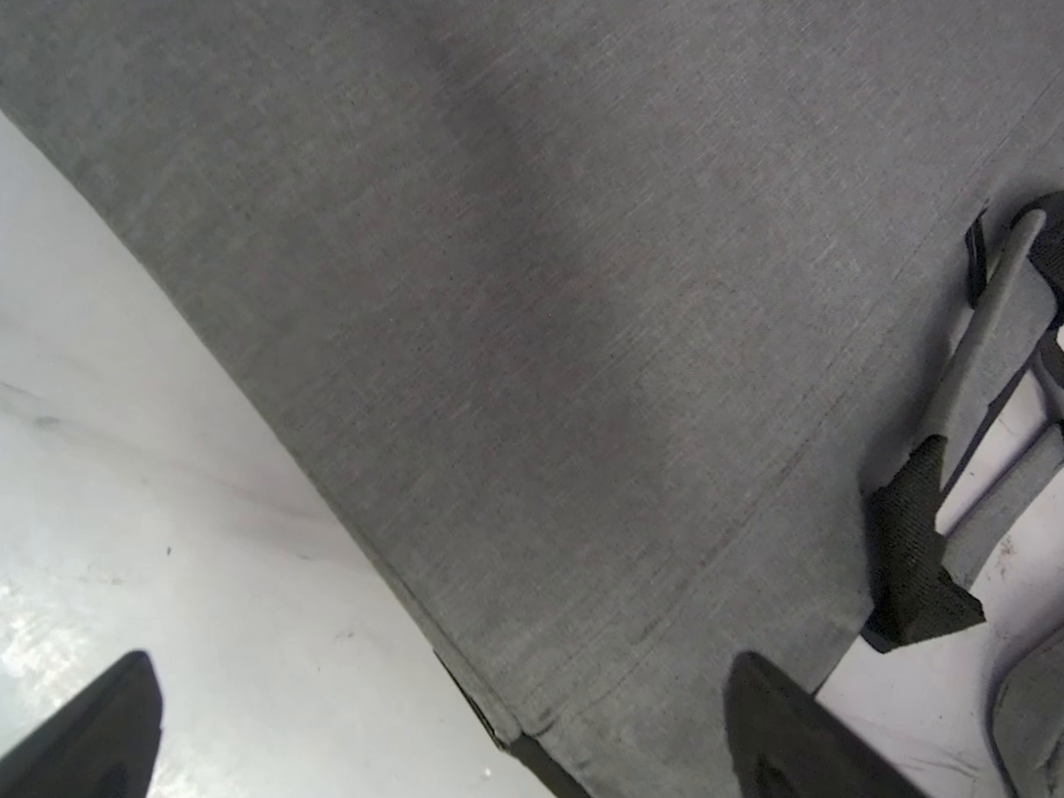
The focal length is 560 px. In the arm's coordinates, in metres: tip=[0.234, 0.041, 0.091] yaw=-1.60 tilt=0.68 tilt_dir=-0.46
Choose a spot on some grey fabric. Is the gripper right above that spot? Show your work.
Grey fabric: at (543, 161)
Going straight down, the gripper lands at: (371, 583)
Error right in the image ≈ 0.034 m
Error up in the image ≈ 0.106 m
Image right, in the arm's axes = (cos(yaw), sin(yaw)) = (cos(-1.60), sin(-1.60)) = (-0.029, -1.000)
Image up, in the arm's axes = (-sin(yaw), cos(yaw)) = (1.000, -0.029)
Move = error right × image right + error up × image up = 0.034 × (-0.029, -1.000) + 0.106 × (1.000, -0.029) = (0.105, -0.037) m
New position = tip + move = (0.234, 0.041) + (0.105, -0.037) = (0.339, 0.004) m
Distance to move = √(0.105² + (-0.037)²) = 0.111 m
Lined up (within 0.02 m)? 0.111 ≥ 0.02, so no
